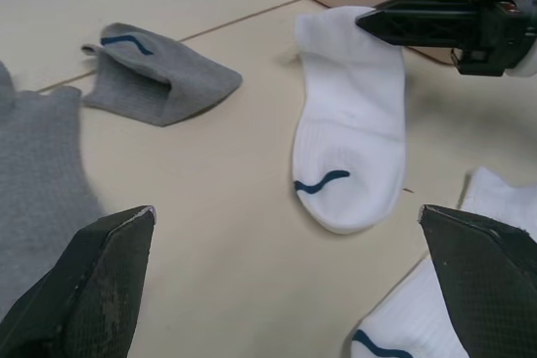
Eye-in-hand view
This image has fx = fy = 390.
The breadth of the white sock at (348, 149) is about 8.3 centimetres.
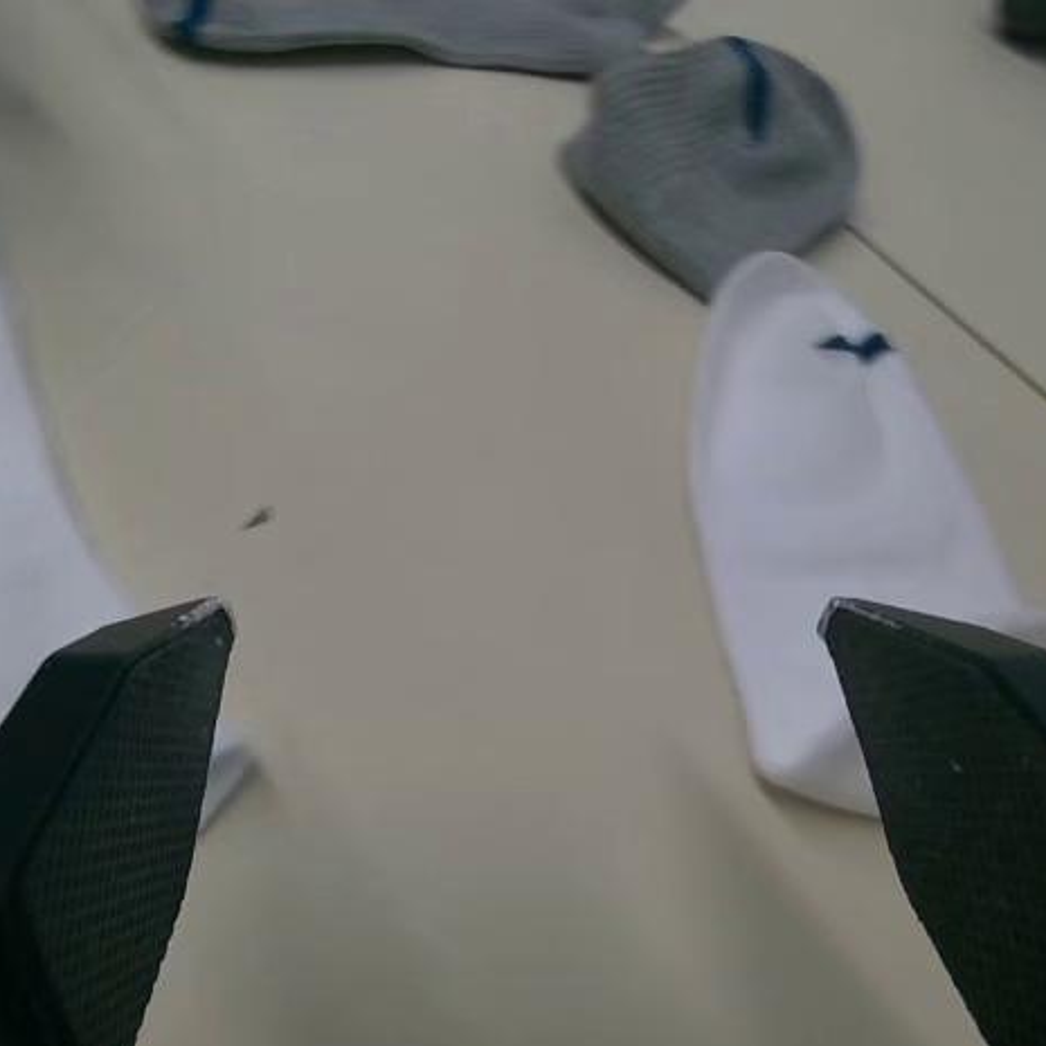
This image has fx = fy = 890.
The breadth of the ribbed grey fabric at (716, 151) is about 8.2 centimetres.
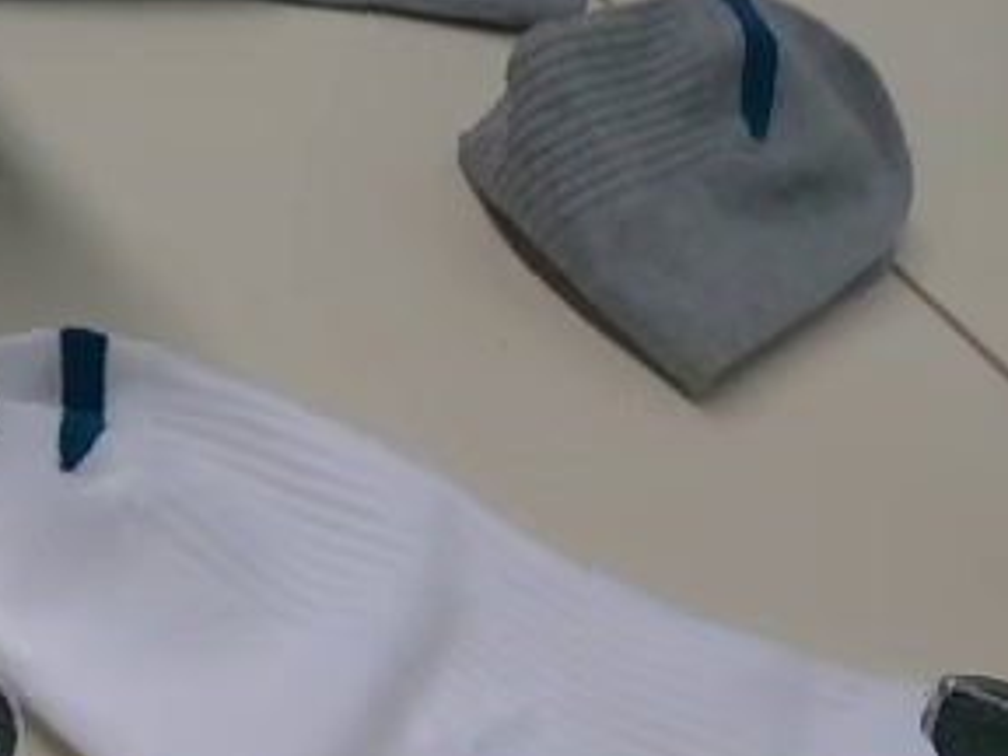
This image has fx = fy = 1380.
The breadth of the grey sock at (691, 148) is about 8.0 centimetres.
